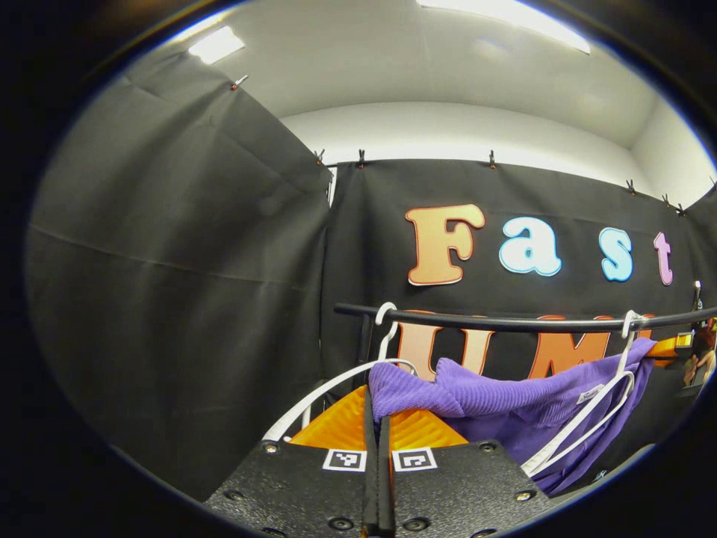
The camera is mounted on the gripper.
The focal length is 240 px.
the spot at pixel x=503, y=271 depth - 70.5 cm
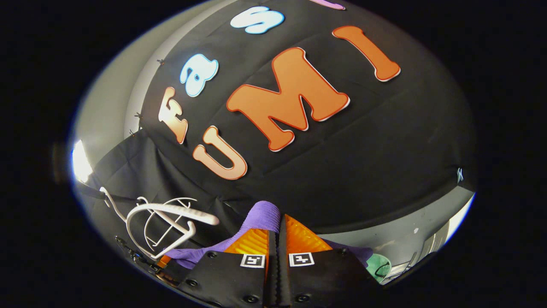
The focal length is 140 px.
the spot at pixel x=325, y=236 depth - 108.1 cm
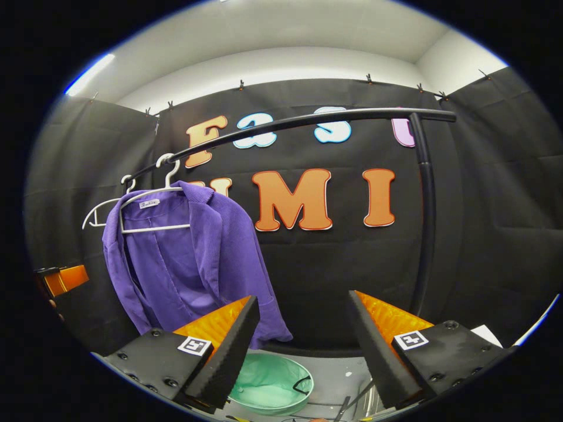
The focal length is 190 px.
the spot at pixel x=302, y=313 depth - 94.7 cm
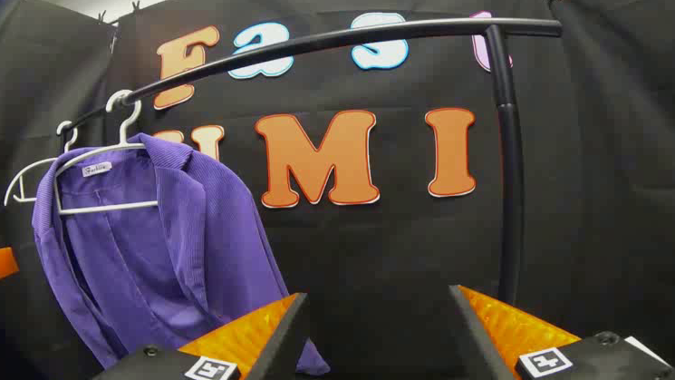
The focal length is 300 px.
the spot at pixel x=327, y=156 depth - 90.9 cm
